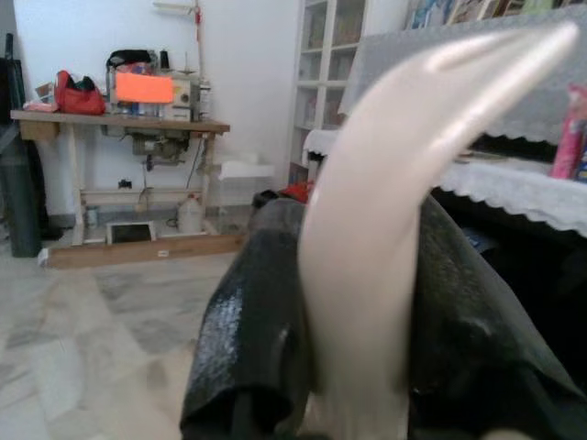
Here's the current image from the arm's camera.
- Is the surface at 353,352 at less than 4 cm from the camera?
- No.
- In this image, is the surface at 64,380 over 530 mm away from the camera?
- Yes.
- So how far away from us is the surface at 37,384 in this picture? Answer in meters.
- Around 1.020 m.
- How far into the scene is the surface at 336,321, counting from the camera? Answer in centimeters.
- Around 6.0 cm.
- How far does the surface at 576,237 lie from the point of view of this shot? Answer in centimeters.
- Around 95.5 cm.
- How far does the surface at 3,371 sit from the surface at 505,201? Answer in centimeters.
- Around 151.0 cm.
